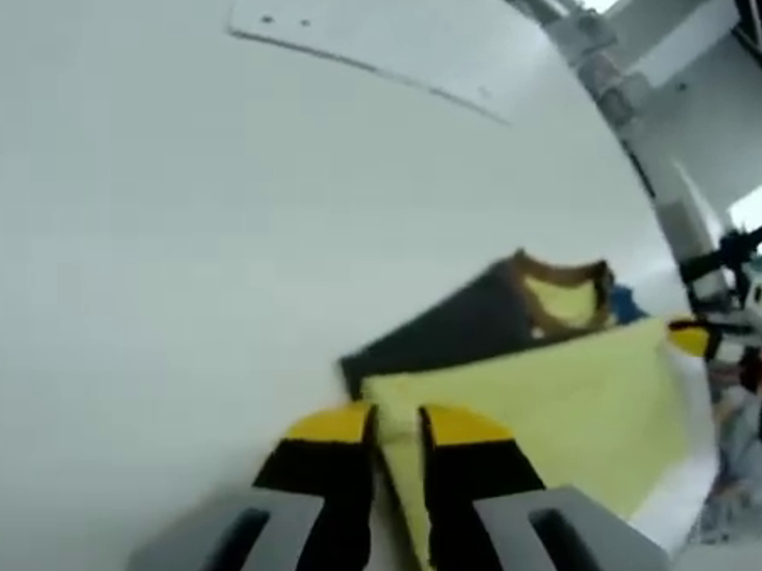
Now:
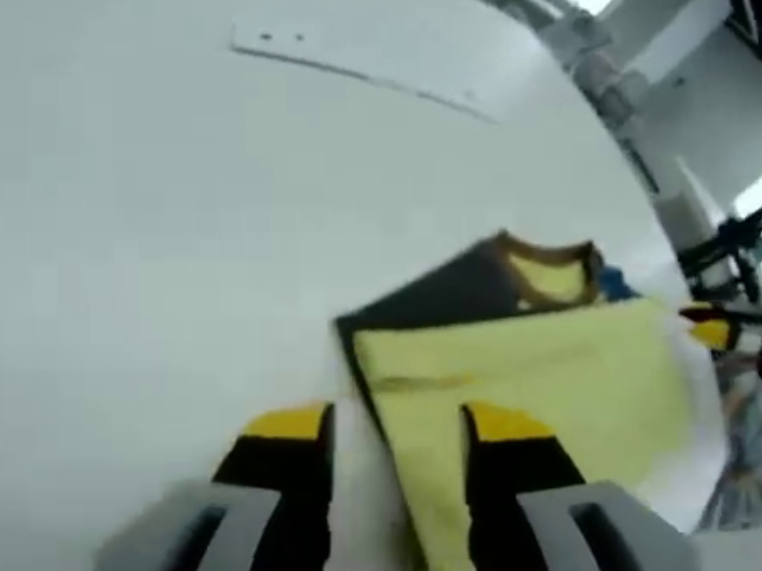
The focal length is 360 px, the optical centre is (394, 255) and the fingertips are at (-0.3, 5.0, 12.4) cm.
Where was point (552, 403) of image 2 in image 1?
[560, 432]
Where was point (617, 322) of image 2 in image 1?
[626, 346]
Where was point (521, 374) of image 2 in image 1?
[533, 409]
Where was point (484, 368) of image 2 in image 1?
[498, 406]
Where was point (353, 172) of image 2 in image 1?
[360, 181]
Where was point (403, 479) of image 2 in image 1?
[406, 513]
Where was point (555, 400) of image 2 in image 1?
[564, 429]
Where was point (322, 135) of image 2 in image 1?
[327, 136]
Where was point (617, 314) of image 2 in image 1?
[626, 337]
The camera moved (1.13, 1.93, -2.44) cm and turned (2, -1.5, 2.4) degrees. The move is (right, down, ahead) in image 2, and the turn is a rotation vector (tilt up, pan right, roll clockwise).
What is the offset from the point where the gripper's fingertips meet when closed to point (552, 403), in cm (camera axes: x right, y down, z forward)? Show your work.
In image 1: (560, 432)
Lens distortion: too large to triangulate
Depth by eye: about 20.9 cm
Right of the camera: about 10.5 cm
Down from the camera: about 9.9 cm
From the fingertips = (right, down, depth) - fingertips = (10.5, 9.9, 20.9) - (-0.3, 5.0, 12.4) = (10.8, 4.9, 8.5) cm
Between the fingers? no
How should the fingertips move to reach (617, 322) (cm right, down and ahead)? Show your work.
In image 1: (626, 346)
Lens distortion: too large to triangulate
Depth by eye: about 28.6 cm
Right of the camera: about 20.9 cm
Down from the camera: about 6.3 cm
From the fingertips = (right, down, depth) - fingertips = (20.9, 6.3, 28.6) - (-0.3, 5.0, 12.4) = (21.2, 1.3, 16.2) cm
Between the fingers? no
